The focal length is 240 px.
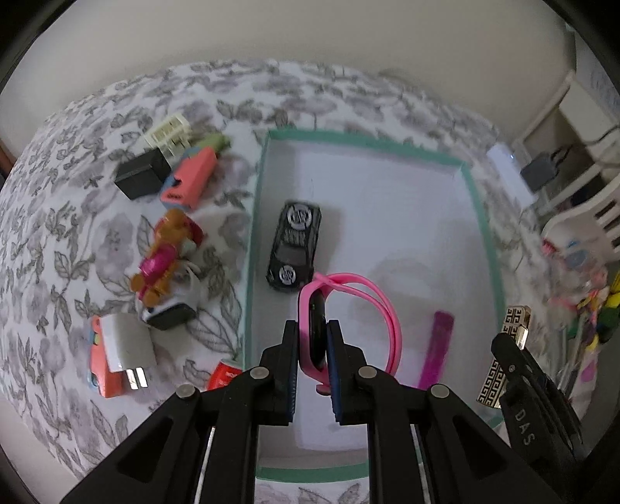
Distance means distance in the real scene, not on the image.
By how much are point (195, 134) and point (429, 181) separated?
281 mm

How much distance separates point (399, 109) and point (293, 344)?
35.9 cm

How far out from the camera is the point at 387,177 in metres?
0.230

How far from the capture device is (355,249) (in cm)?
20.2

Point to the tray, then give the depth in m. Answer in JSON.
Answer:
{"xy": [481, 217], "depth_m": 0.206}

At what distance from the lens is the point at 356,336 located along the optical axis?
0.588 feet

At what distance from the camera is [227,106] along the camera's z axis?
0.249 meters

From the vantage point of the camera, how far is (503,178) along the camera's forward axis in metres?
0.275

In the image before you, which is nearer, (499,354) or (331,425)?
(499,354)

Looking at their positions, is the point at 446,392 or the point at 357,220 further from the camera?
the point at 357,220

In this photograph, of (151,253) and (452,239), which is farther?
(452,239)

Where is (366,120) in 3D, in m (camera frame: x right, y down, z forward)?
(0.075, -0.190, 0.262)

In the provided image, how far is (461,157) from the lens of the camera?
0.268 metres

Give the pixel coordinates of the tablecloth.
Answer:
(58, 252)

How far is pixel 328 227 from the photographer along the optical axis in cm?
20.6

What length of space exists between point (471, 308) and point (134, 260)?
33.0 centimetres

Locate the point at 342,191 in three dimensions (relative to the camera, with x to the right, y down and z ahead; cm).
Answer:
(3.2, -7.2, 21.9)

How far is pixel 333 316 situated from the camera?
0.183 metres

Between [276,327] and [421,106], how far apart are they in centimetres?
39.9
